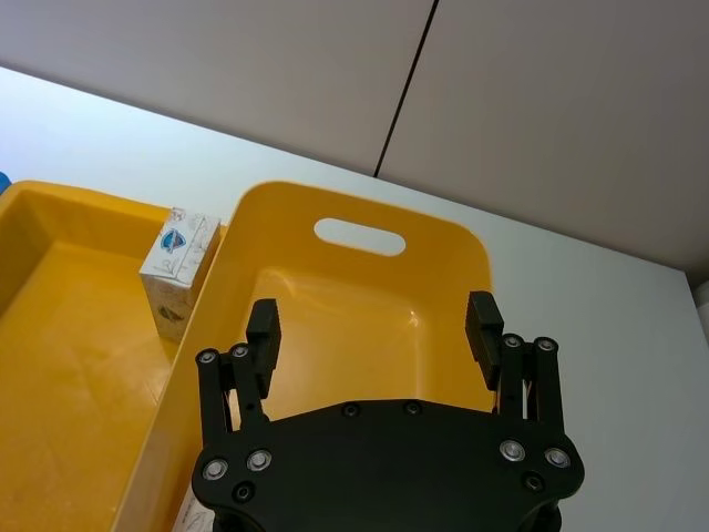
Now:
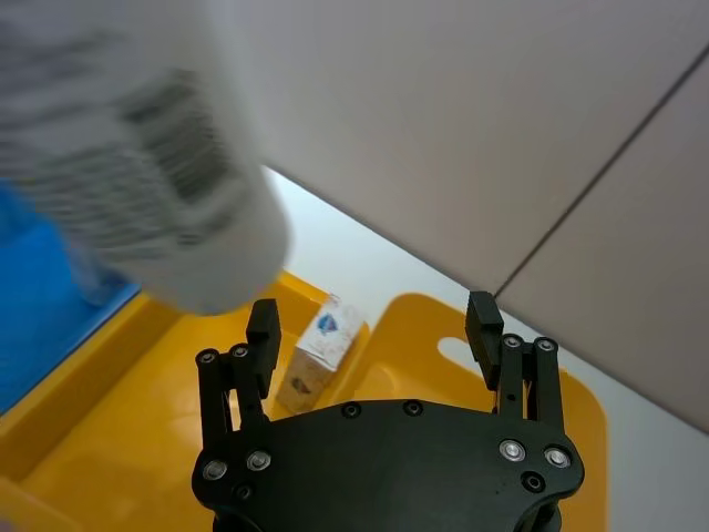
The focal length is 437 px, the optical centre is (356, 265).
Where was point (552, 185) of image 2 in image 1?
[390, 27]
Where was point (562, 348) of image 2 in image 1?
[450, 204]
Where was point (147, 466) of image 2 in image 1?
[23, 447]
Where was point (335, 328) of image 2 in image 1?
[182, 243]
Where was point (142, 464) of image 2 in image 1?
[16, 449]
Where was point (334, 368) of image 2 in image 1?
[189, 284]
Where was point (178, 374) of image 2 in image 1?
[34, 343]
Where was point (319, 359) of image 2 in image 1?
[170, 279]
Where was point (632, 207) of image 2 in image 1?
[474, 32]
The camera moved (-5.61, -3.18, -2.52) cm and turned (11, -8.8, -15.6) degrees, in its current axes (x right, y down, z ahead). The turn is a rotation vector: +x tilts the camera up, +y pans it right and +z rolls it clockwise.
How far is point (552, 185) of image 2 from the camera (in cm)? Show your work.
Same point in image 1: (390, 27)
Lens distortion: small
Without the rotation = (390, 27) rotated by (-11, 8.8, 15.6) degrees = (503, 145)
Disparity in x = 503 - 552 = -49 px
Pixels from centre = 503 - 356 = 147 px
Depth = (focal length * move right - pixels from centre * move ahead) / disparity = (437 * (-5.61) - 147 * (-2.52)) / (-49) = (-2451.57 - (-370.44)) / (-49) = -2081.13 / (-49) = 42.5 cm
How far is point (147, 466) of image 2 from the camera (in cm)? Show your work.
Same point in image 1: (23, 447)
Lens distortion: small
Without the rotation = (23, 447) rotated by (-11, 8.8, 15.6) degrees = (53, 438)
Disparity in x = 53 - 147 = -94 px
Pixels from centre = 53 - 356 = -303 px
Depth = (focal length * move right - pixels from centre * move ahead) / disparity = (437 * (-5.61) - (-303) * (-2.52)) / (-94) = (-2451.57 - 763.56) / (-94) = -3215.13 / (-94) = 34.2 cm
